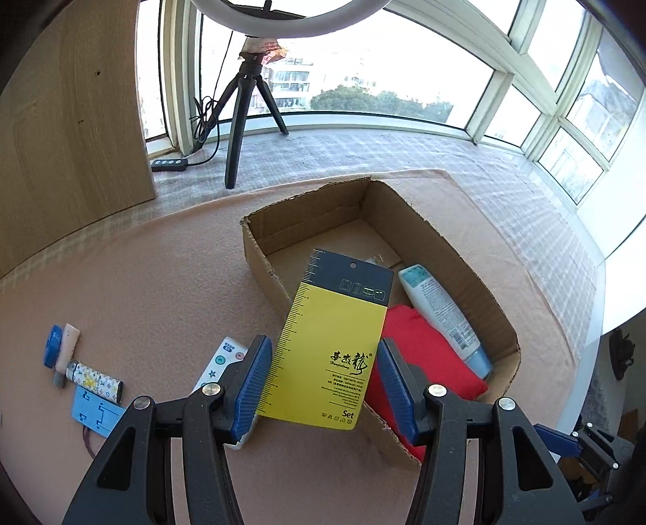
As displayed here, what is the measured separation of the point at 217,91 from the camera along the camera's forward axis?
0.30 meters

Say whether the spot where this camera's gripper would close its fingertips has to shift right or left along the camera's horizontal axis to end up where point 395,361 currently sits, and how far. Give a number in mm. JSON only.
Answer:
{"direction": "right", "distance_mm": 30}

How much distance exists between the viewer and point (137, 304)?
20.5 centimetres

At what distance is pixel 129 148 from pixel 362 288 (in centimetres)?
33.2

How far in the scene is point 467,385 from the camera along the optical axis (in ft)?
0.54

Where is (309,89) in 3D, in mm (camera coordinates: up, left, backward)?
(395, 33, -418)

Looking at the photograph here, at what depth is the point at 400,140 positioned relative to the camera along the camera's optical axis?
1.708ft

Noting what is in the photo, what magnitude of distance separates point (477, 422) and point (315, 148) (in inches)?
17.99

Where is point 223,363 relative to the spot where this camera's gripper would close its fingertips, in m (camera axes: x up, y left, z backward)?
(-0.033, 0.078, -0.041)

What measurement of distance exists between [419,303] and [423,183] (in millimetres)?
283

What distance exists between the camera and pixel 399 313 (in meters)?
0.21

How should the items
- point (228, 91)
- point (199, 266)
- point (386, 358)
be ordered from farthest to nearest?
point (228, 91) → point (199, 266) → point (386, 358)

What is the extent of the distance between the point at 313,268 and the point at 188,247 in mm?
189

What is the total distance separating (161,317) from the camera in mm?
205

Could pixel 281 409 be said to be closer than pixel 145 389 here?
Yes

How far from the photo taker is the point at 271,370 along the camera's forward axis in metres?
0.12

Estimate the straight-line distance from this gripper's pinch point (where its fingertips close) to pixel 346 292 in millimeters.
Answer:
29

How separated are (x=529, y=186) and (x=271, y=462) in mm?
1060

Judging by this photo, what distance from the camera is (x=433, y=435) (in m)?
0.06

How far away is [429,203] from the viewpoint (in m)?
0.38

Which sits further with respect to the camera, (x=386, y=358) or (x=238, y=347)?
(x=238, y=347)

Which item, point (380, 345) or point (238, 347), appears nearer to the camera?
point (380, 345)

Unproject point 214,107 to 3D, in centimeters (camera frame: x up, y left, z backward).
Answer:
(25.9, 17.0, -29.1)

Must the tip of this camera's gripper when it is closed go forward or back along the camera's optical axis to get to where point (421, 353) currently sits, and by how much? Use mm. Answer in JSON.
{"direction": "forward", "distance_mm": 51}

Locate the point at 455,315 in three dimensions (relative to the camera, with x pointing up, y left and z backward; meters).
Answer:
(-0.041, -0.132, -0.225)

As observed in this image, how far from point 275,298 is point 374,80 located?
56.1 cm

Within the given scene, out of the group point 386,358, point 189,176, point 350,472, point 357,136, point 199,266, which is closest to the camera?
point 386,358
